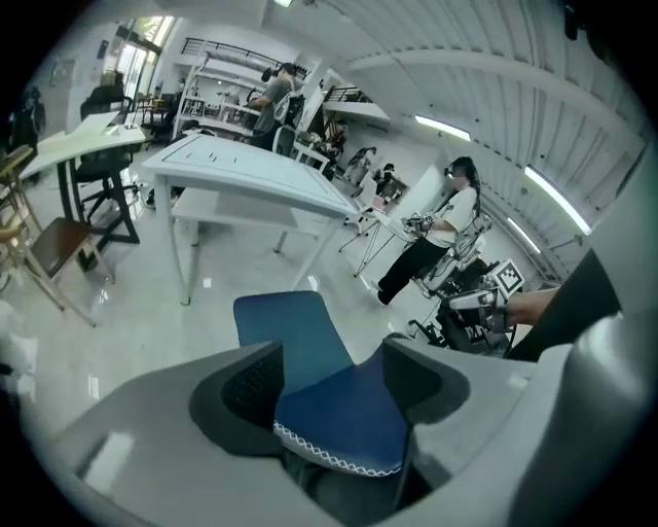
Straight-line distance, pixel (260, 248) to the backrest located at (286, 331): 98.4 cm.
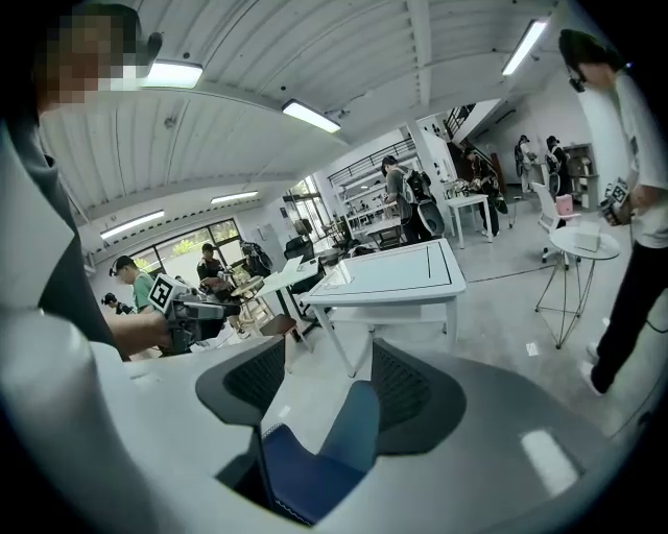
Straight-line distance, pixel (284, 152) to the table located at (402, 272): 337.6 cm.
